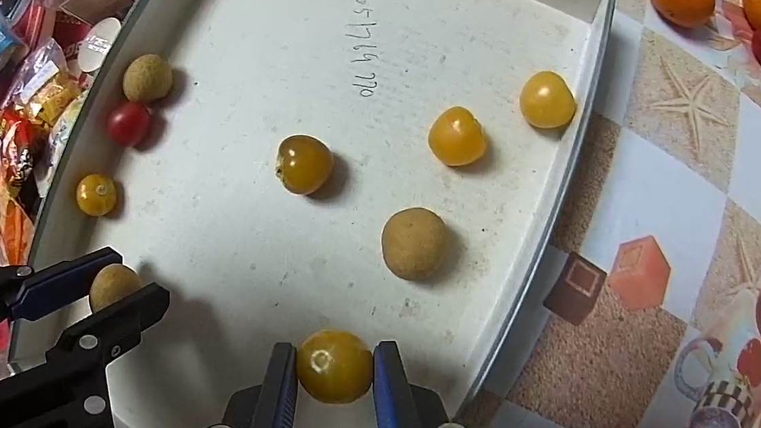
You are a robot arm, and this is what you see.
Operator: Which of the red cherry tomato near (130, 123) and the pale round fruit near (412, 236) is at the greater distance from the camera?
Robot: The red cherry tomato
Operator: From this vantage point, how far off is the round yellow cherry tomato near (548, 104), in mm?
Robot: ~137 millimeters
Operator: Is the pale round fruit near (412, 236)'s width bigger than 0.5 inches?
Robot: Yes
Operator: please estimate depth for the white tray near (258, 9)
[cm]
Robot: ~18.7 centimeters
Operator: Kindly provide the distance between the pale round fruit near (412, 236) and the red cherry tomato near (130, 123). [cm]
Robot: ~14.6 centimeters
